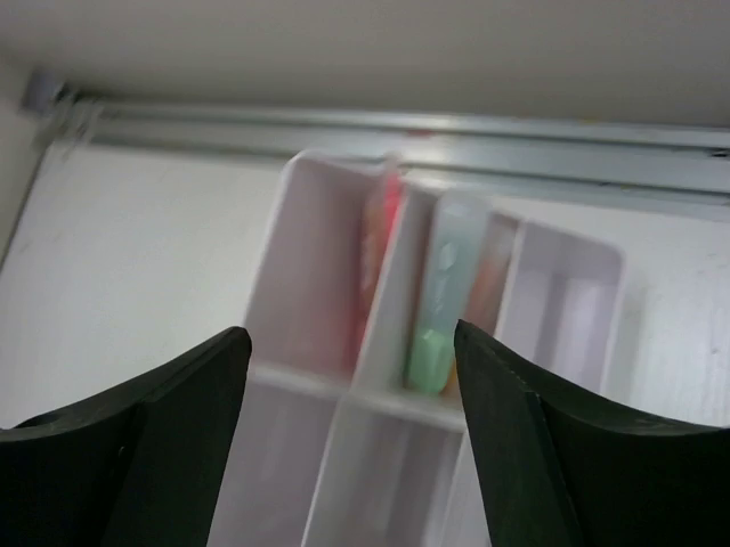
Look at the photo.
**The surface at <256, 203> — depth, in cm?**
36.4 cm

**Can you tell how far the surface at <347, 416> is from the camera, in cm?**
18.7 cm

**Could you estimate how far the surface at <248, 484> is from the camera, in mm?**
311 mm

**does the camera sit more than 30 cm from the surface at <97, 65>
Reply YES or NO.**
YES

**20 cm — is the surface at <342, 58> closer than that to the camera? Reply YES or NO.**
NO

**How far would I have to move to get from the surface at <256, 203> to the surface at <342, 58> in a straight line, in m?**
0.129 m

